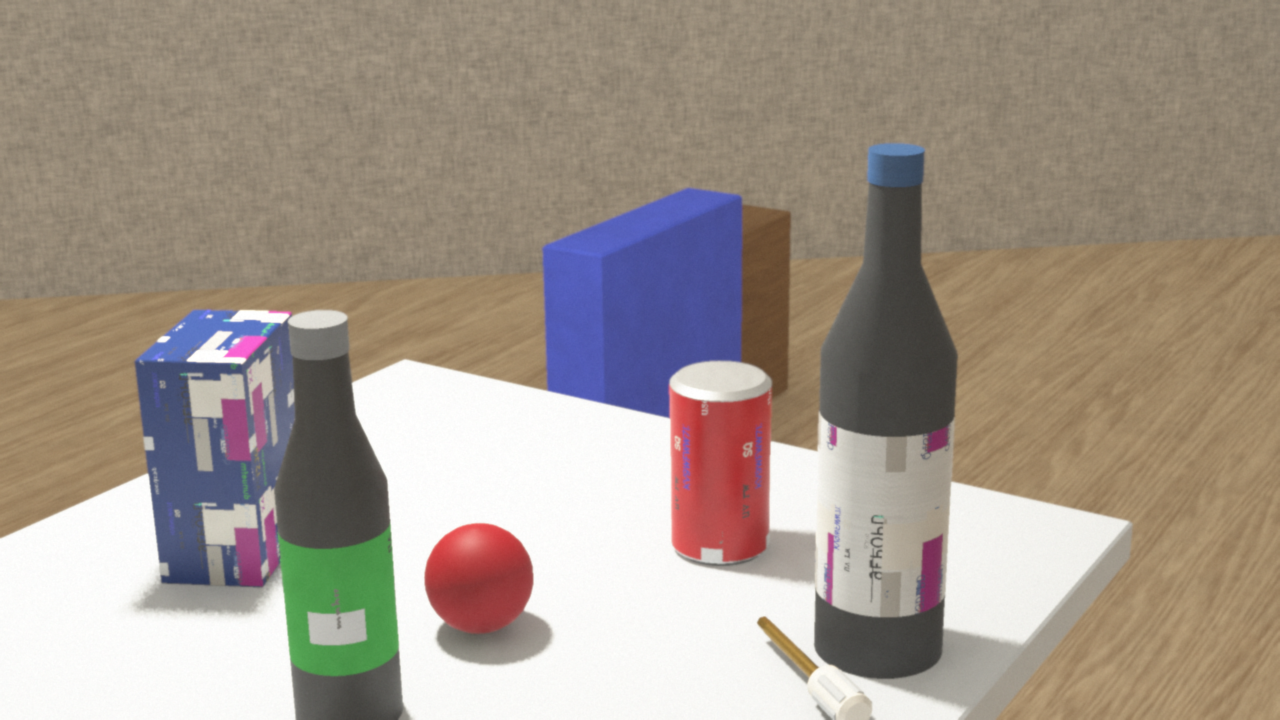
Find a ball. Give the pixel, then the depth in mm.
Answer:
(478,578), 1000 mm

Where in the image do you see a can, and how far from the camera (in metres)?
(720, 462), 1.088 metres

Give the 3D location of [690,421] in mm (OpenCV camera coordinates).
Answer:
(32, 39, 1086)

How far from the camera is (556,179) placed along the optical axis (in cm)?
450.2

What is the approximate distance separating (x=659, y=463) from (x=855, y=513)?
0.35 meters

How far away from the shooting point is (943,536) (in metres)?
0.97

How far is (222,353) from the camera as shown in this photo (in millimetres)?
1061

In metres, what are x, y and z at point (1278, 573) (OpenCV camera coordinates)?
(1.072, 0.359, 2.862)

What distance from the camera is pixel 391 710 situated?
93.7cm

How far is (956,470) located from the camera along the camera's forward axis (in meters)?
3.29

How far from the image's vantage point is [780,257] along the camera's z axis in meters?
3.57

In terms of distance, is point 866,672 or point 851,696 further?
point 866,672

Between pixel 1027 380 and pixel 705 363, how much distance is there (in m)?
2.75

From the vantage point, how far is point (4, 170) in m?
4.31

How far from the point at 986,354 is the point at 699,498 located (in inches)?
114.79

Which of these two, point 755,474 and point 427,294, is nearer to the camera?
point 755,474

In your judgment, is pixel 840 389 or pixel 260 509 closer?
pixel 840 389

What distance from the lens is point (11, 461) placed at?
3393 mm

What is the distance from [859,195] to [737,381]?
360.3cm
